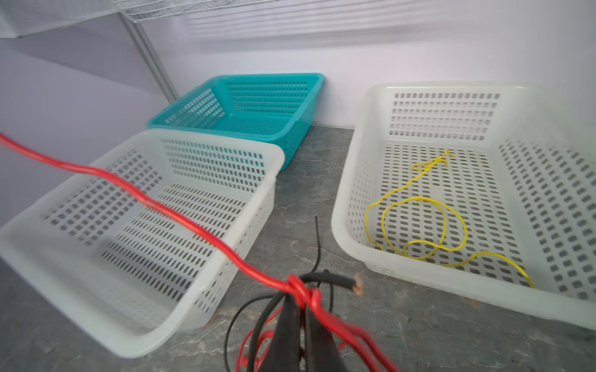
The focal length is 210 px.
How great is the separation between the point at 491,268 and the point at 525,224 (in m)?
0.080

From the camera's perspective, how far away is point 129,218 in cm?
40.4

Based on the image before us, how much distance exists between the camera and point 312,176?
0.416 metres

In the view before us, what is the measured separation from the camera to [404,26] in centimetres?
38.2

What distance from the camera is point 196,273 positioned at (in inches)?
12.22

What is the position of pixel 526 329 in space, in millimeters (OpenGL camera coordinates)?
(232, -146, -214)

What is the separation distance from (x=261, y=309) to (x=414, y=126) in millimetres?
405

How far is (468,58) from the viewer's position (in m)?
0.374

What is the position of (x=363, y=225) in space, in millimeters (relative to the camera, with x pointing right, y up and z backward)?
(87, -61, -292)

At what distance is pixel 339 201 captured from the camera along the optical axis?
0.231 metres

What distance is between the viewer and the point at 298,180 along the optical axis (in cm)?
41.5

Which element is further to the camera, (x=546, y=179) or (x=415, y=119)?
(x=415, y=119)

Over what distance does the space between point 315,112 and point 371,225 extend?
13.76 inches

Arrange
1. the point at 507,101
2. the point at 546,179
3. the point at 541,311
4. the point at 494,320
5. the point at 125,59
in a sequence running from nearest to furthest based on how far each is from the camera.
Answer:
the point at 541,311, the point at 494,320, the point at 546,179, the point at 507,101, the point at 125,59

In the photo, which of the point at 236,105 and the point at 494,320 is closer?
the point at 494,320

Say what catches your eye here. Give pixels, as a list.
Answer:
- yellow cable (419,199)

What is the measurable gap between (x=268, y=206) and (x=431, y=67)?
0.396 meters

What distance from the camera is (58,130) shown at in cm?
50.6
